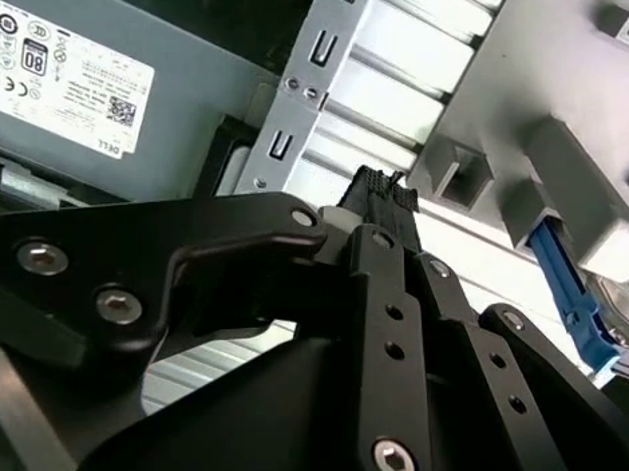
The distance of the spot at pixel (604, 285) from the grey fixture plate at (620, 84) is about 13 centimetres.
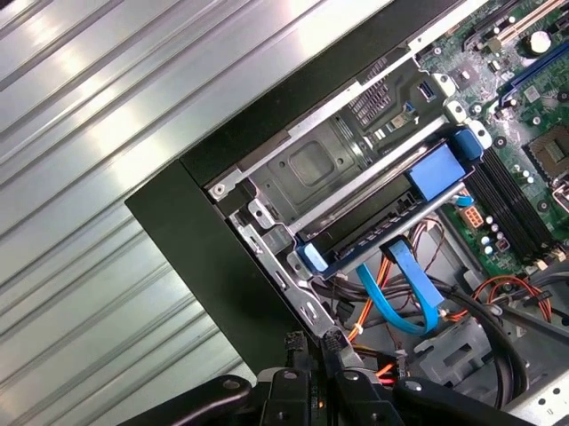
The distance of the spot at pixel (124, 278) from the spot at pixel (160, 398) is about 13 centimetres.
